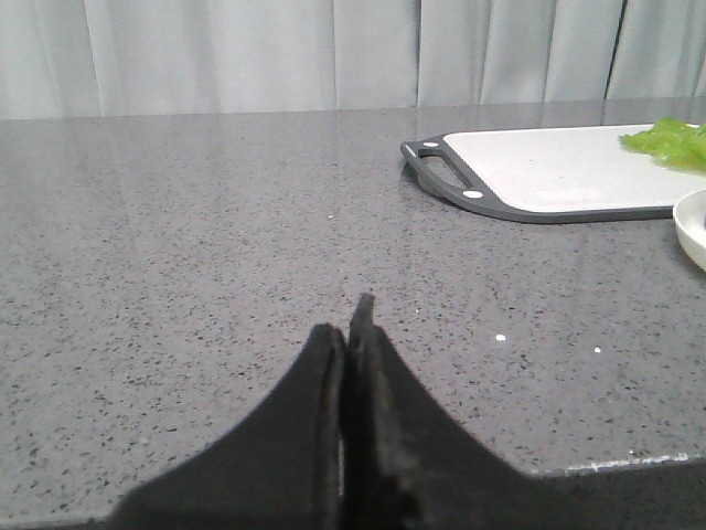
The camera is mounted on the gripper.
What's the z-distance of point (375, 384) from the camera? ~0.093m
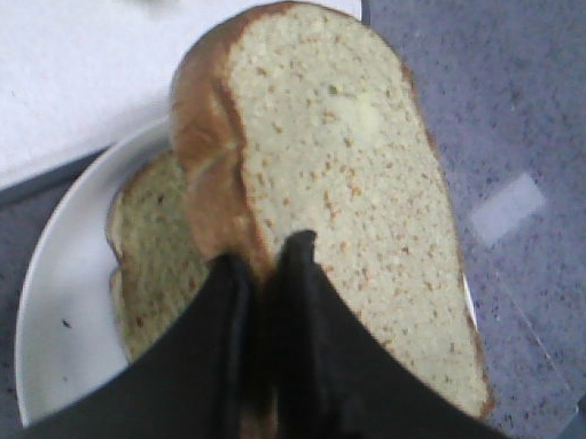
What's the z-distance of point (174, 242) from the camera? ~0.205m
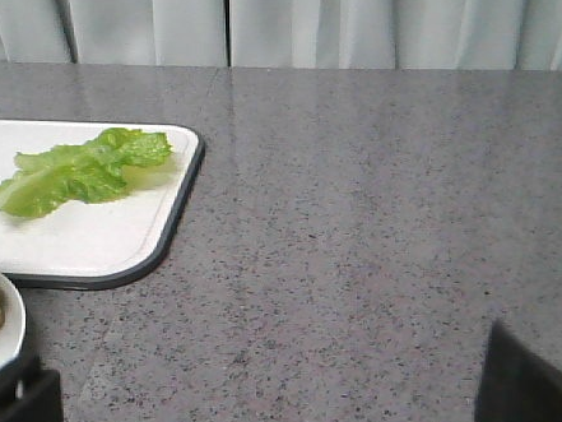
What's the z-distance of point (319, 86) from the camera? ~0.719m
